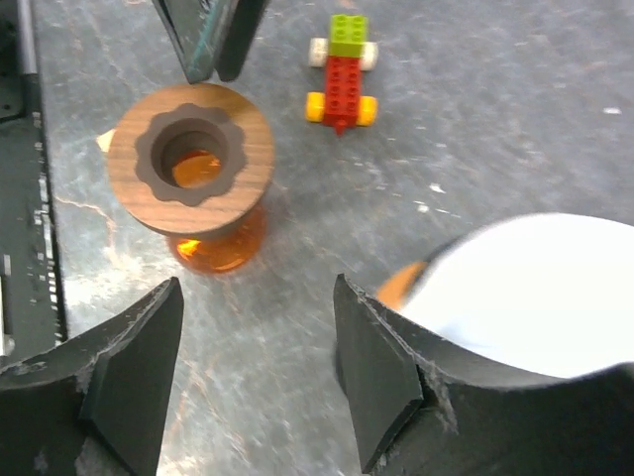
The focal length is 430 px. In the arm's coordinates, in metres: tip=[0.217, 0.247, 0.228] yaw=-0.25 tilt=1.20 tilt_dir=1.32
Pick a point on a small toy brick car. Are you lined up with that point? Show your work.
Small toy brick car: at (344, 54)
Spot straight below the gripper: (258, 341)
Offset right in the image ≈ 0.079 m
Offset up in the image ≈ 0.263 m
Image right, in the arm's axes = (cos(yaw), sin(yaw)) = (cos(-0.25), sin(-0.25)) = (0.969, -0.247)
Image up, in the arm's axes = (-sin(yaw), cos(yaw)) = (0.247, 0.969)
Move = offset right × image right + offset up × image up = 0.079 × (0.969, -0.247) + 0.263 × (0.247, 0.969) = (0.142, 0.235) m
New position = tip + move = (0.217, 0.247) + (0.142, 0.235) = (0.359, 0.482) m
Distance to move = √(0.142² + 0.235²) = 0.275 m
Lined up (within 0.02 m)? 0.275 ≥ 0.02, so no
